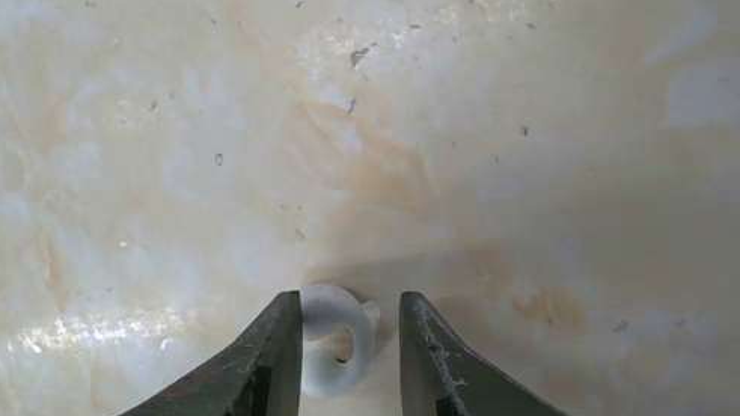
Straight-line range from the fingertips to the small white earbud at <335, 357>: 2.1 cm.
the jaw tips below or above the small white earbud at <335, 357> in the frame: Above.
